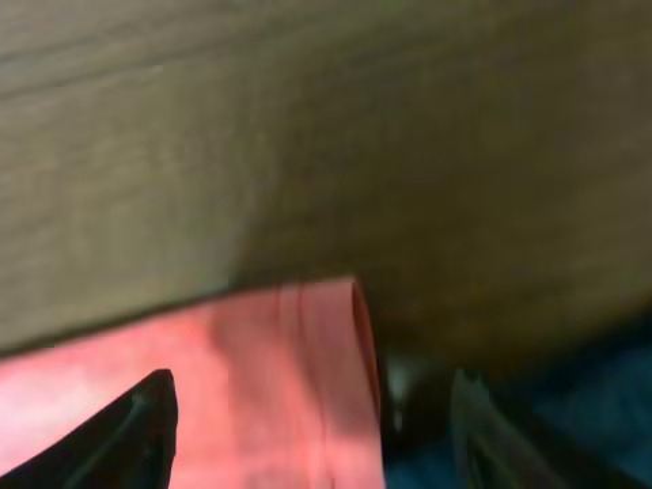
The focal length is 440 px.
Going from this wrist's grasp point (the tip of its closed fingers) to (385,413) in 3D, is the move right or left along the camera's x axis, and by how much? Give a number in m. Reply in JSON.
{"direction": "right", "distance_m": 0.018}

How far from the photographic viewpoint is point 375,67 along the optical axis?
0.103 metres

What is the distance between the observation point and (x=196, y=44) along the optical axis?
10.9 centimetres

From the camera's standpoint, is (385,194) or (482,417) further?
(385,194)

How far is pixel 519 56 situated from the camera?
0.098m

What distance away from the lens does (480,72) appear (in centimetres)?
9.9

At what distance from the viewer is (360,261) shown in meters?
0.107

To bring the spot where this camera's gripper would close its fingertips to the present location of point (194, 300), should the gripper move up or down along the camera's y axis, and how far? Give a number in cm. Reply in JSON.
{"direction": "up", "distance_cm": 2.0}

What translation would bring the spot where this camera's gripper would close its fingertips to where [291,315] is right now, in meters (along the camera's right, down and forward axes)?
(-0.005, -0.017, 0.015)

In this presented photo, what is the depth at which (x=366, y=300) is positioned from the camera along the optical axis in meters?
0.108

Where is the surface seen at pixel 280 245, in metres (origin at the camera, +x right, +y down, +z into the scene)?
(-0.011, 0.000, 0.110)

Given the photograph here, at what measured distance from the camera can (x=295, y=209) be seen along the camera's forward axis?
0.108m

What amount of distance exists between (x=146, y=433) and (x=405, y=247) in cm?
6.7

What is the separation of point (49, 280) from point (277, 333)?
68 millimetres

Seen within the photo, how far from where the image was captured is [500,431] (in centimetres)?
7.3

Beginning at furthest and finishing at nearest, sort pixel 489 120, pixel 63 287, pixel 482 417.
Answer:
pixel 63 287 > pixel 489 120 > pixel 482 417

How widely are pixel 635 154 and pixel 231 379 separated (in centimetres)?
10.8

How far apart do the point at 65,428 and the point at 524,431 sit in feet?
0.400

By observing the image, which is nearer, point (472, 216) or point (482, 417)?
point (482, 417)

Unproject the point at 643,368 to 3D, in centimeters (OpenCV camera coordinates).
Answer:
(6.9, 2.7, 9.8)

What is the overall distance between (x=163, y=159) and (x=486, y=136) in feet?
0.260

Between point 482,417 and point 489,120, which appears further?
point 489,120

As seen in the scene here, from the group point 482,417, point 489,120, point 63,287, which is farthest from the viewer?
point 63,287

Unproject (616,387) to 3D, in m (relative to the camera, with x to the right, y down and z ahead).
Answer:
(0.064, 0.032, 0.098)

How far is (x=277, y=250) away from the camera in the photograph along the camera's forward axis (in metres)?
0.110

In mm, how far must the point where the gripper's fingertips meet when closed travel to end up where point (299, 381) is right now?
16

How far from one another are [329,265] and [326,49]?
0.169ft
